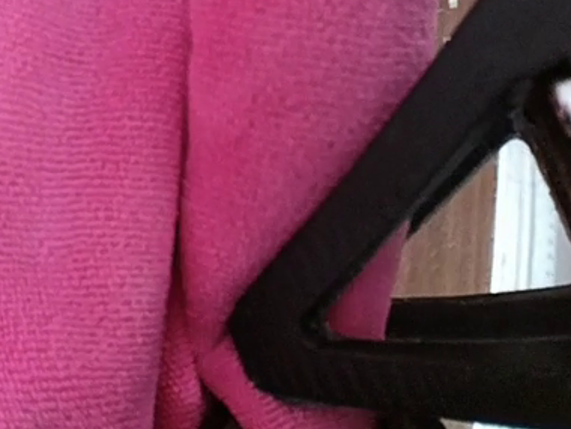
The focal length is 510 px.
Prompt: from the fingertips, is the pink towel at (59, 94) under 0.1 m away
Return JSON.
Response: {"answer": true}

